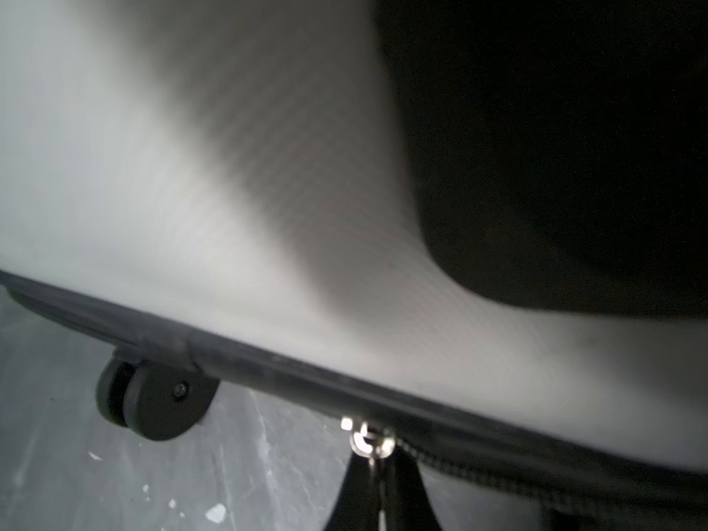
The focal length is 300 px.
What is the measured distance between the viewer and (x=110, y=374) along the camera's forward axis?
0.173m

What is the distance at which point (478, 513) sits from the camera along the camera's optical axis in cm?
14.5

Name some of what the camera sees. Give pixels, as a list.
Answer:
- black zipper band [257, 363]

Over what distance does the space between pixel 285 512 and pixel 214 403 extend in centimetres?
8.9

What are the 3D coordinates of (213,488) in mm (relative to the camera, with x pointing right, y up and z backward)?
(-88, -132, -201)

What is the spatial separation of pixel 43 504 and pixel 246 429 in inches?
6.48

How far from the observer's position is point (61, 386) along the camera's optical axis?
0.298 meters

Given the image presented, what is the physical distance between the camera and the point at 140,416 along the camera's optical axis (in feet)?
0.564

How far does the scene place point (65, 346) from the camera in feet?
1.067

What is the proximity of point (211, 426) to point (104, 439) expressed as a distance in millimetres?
97

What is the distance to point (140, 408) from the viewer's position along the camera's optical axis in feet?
0.563

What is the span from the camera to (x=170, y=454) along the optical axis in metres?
0.224

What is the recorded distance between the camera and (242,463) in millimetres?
202

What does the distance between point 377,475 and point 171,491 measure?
0.211m

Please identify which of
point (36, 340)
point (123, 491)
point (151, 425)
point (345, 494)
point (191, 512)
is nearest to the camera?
point (345, 494)

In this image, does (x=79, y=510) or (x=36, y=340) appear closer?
(x=79, y=510)

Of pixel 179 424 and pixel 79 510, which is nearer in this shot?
pixel 179 424

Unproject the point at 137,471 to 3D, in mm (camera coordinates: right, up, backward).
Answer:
(-151, -135, -227)
